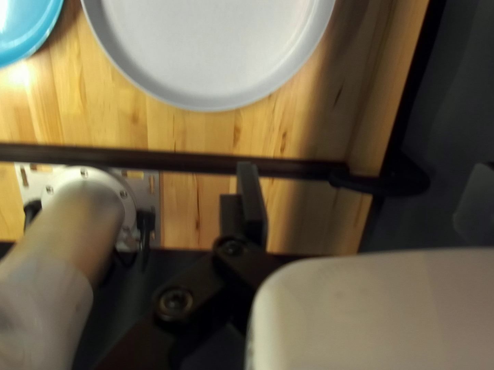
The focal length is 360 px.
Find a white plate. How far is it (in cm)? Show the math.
Location: (210, 53)
Edges: (108, 55), (309, 55)
Size in the image = 309 − 108 = 201 px
Physical size ≈ 21.1 cm
Depth = focal length × physical size / size in the image = 360 × 21.1 / 201 = 37.8 cm
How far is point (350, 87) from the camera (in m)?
0.416
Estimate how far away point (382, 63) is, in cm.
40.3
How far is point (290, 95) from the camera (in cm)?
42.2
